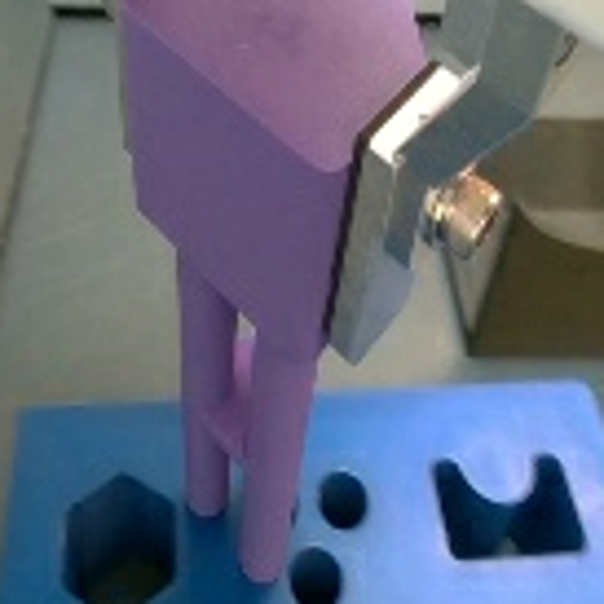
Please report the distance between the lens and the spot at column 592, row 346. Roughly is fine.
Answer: ~364 mm
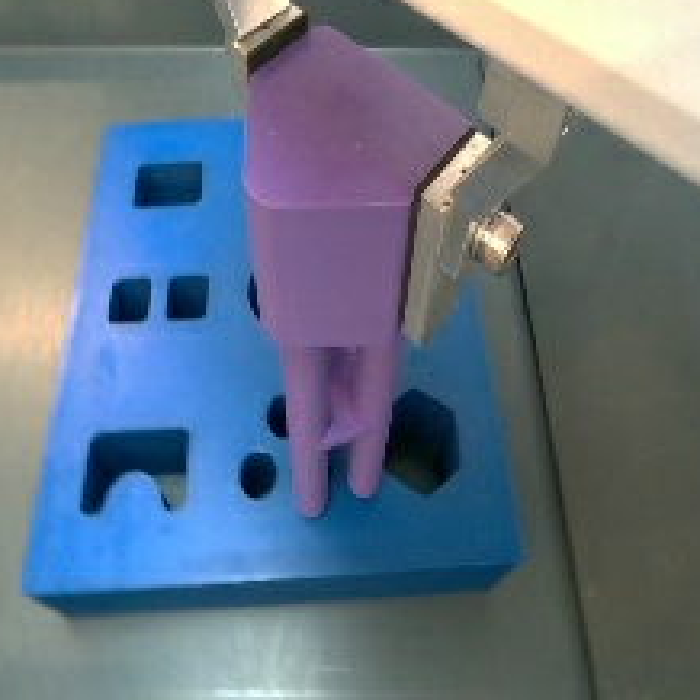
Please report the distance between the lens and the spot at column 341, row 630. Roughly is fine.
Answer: ~262 mm
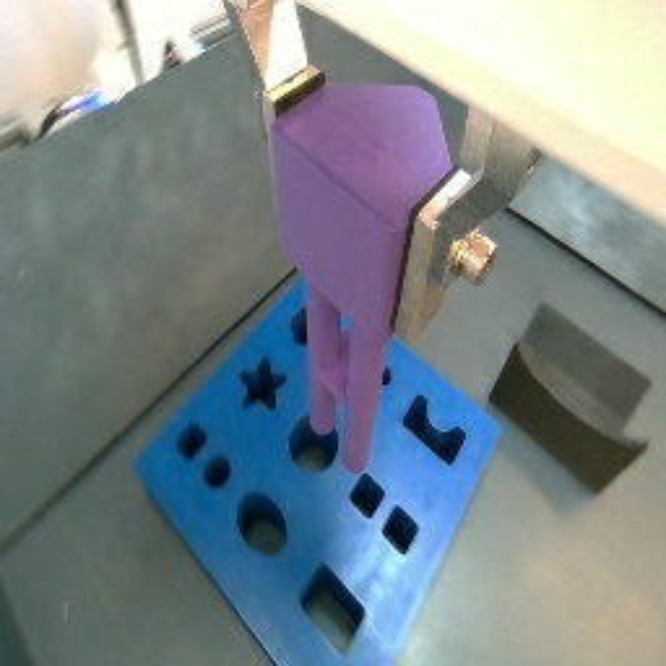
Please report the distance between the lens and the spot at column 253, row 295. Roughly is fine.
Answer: ~479 mm
